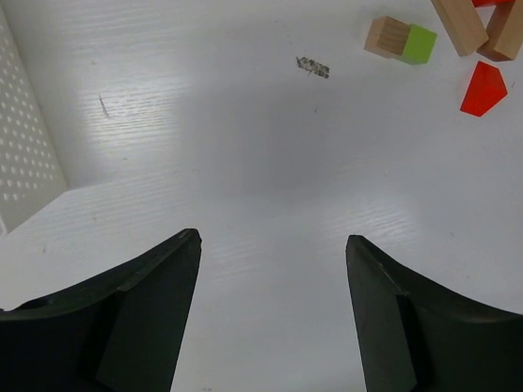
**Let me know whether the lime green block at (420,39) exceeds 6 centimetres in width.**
no

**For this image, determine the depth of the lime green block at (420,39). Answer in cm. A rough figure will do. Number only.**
30

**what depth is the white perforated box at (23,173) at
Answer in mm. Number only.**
239

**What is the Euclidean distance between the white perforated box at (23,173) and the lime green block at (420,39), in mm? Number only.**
312

